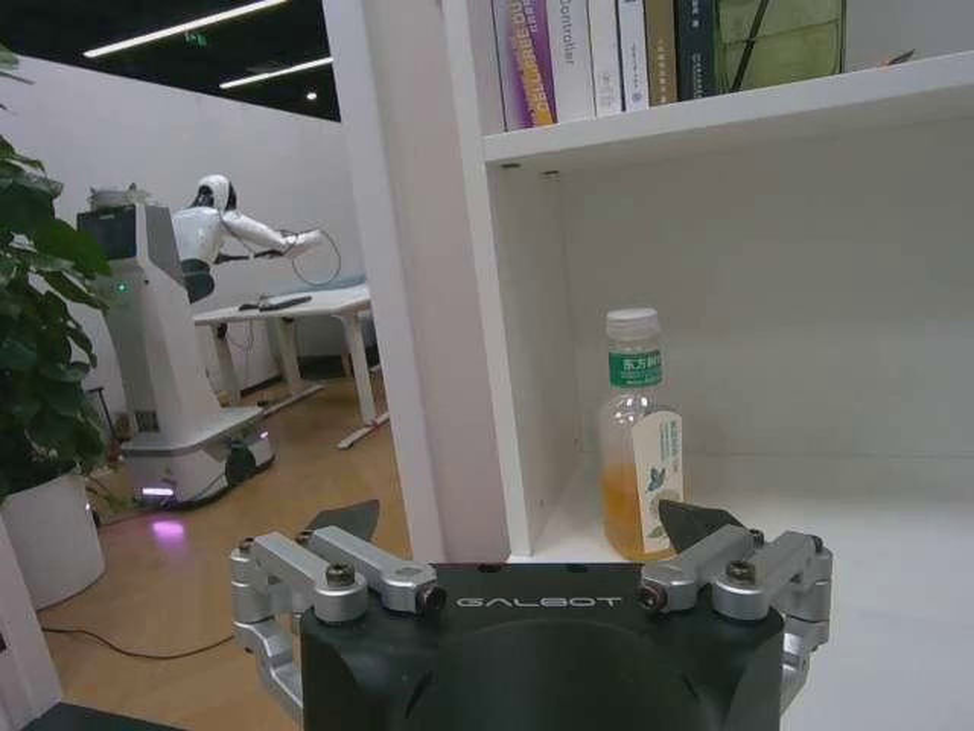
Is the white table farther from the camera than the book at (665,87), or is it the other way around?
the white table
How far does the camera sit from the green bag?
18.2in
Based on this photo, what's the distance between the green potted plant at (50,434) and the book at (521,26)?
79.8in
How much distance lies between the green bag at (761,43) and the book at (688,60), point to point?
3.3in
